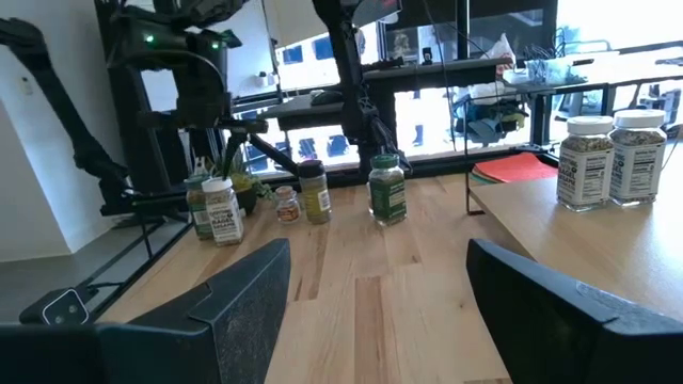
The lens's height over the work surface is 10 inches.
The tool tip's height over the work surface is 8 inches.
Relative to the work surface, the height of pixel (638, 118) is 6 inches.
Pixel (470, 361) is 0 inches above the work surface.
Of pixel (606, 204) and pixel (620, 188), pixel (620, 188) is higher.
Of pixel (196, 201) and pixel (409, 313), pixel (196, 201) is higher.
